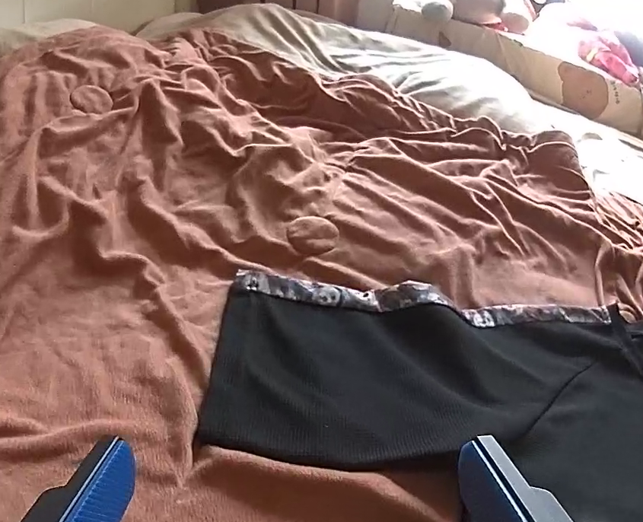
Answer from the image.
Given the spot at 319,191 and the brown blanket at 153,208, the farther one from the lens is the spot at 319,191.
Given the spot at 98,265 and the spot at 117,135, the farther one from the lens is the spot at 117,135.
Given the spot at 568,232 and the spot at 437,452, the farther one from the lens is the spot at 568,232.
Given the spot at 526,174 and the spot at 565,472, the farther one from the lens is the spot at 526,174.
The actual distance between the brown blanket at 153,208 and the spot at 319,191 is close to 19 cm.
